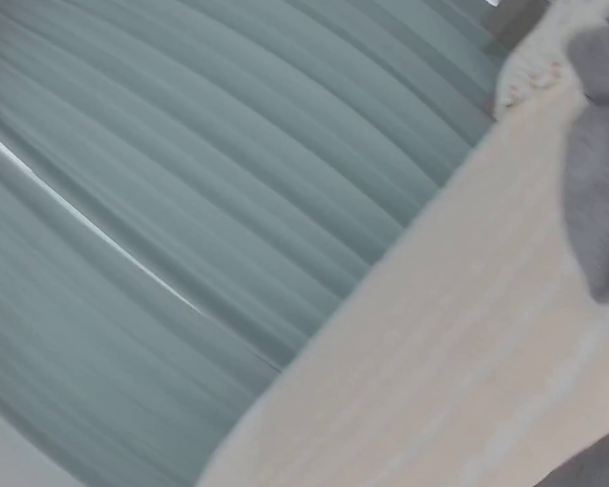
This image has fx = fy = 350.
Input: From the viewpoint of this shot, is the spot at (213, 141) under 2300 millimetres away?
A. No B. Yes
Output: B.
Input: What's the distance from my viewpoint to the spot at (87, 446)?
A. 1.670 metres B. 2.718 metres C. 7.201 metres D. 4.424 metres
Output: A.
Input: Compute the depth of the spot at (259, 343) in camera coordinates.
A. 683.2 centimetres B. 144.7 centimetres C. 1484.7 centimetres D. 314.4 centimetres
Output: B.
